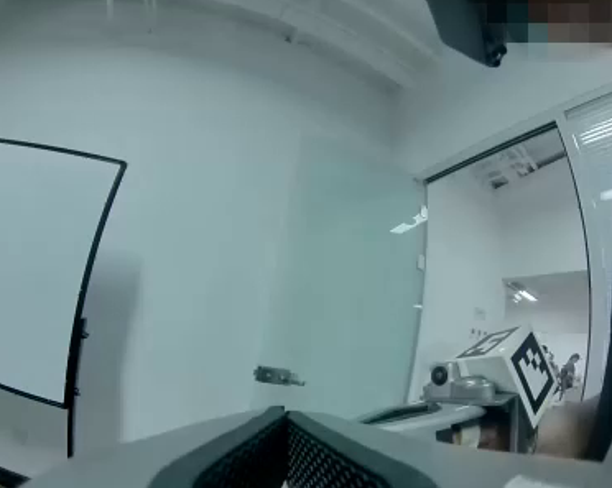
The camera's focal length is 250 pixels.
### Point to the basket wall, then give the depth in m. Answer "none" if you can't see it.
none

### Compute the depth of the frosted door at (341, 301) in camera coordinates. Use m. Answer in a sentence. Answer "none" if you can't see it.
It's 1.36 m away.

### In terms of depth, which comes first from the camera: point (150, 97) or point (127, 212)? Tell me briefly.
Point (127, 212).

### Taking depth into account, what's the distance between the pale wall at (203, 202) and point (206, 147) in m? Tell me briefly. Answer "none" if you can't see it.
About 0.38 m, straight-line.

